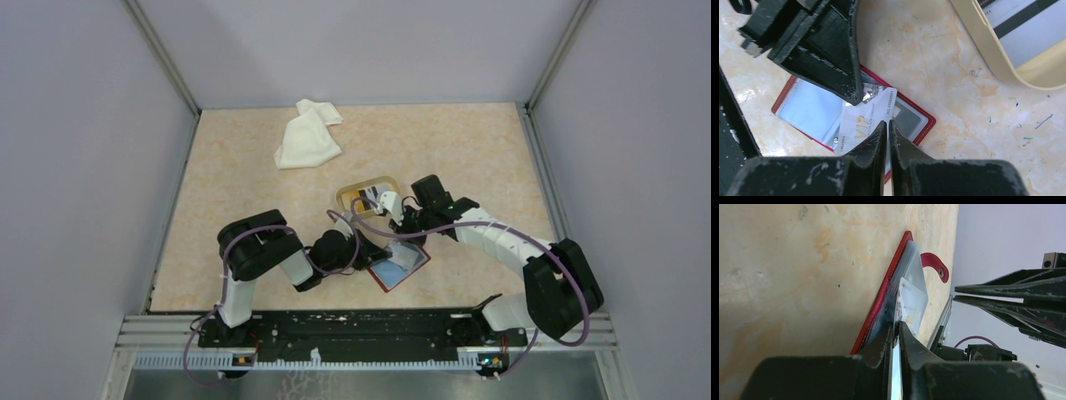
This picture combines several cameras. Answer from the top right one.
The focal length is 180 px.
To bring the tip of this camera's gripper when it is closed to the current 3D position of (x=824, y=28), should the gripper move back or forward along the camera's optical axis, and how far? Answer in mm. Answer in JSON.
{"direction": "back", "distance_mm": 22}

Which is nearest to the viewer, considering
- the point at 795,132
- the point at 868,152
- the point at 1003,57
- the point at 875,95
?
the point at 868,152

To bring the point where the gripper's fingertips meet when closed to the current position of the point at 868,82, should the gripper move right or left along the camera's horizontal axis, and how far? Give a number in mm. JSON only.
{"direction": "left", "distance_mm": 22}

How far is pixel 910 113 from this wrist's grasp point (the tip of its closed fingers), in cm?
5.0

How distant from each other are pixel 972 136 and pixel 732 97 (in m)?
0.280

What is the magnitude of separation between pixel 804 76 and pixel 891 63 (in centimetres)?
8.8

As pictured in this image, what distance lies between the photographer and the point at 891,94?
0.184 m

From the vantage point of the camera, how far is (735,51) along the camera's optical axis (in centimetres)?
19.1

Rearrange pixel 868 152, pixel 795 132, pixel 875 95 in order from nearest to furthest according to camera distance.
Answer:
pixel 868 152 < pixel 875 95 < pixel 795 132

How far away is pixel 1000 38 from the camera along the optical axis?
179mm

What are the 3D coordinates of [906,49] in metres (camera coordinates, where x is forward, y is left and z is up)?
(0.188, -0.014, 0.053)

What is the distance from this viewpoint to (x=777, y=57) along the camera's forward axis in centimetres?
12.4

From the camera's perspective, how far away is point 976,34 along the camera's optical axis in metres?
0.167

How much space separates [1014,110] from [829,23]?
20.9 centimetres

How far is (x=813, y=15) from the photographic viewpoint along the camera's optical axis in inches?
4.39

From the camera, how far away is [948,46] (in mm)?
187

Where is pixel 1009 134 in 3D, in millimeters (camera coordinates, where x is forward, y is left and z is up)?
(204, -136, -42)

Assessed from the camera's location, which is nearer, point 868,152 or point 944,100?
point 868,152

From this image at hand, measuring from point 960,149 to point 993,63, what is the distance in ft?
0.337

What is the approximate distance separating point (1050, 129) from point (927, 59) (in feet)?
0.545

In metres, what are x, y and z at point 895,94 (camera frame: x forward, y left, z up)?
(0.184, -0.003, 0.005)

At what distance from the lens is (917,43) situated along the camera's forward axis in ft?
0.613

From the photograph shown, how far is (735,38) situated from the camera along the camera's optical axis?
0.188 meters

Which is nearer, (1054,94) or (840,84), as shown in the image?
(840,84)

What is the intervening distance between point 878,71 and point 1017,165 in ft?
0.657

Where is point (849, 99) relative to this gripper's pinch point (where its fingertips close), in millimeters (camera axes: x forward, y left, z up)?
(20, 37, 20)

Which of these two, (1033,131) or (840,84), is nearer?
(840,84)
